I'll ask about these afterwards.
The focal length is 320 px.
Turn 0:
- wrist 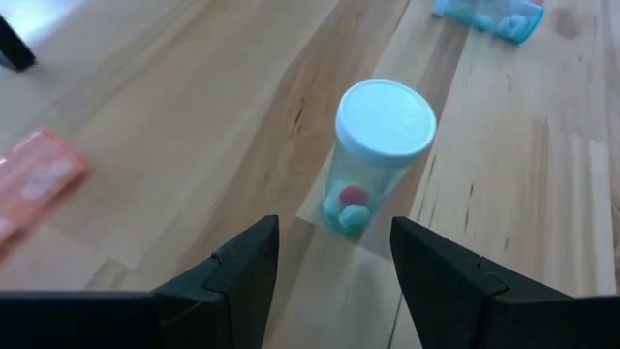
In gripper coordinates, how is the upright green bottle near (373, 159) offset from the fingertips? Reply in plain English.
0.6 cm right, 3.2 cm up and 2.0 cm back from the fingertips.
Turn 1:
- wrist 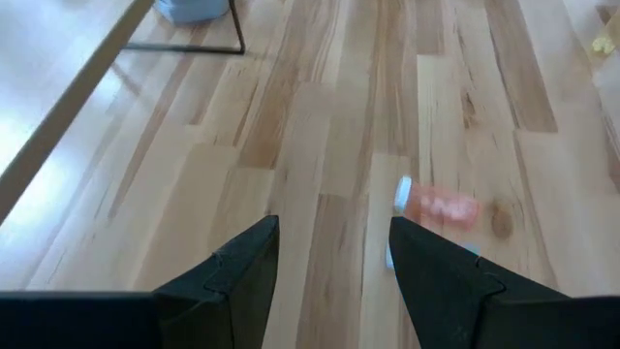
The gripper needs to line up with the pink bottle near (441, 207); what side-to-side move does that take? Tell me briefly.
9.6 cm right.
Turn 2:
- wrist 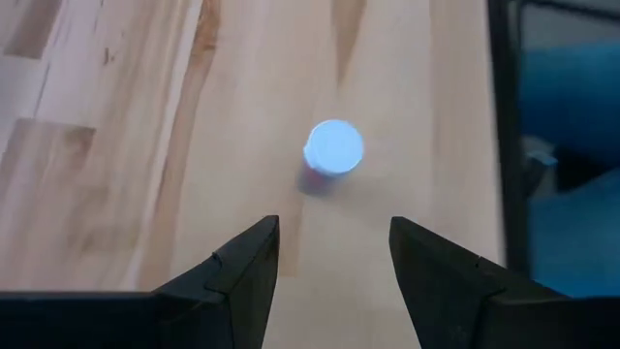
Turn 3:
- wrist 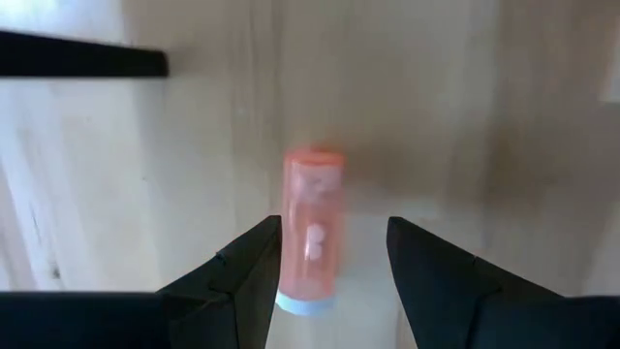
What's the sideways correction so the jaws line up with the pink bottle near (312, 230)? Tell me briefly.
Best guess: 1.0 cm left.
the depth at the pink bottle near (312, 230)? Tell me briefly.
Around 12.7 cm.
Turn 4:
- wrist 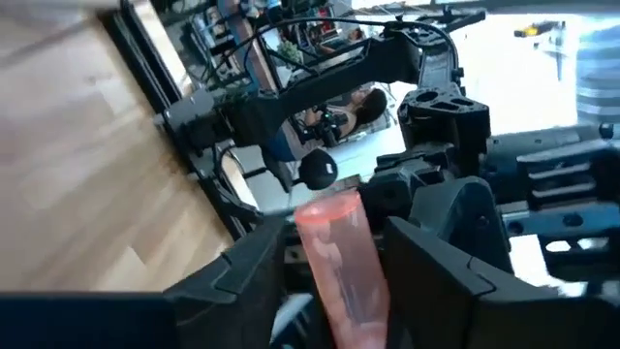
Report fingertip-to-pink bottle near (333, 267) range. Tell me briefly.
The pink bottle near (333, 267) is 1.4 cm away.
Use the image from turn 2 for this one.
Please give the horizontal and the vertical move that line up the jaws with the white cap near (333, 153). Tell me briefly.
Shift it 0.0 cm left and 1.6 cm up.
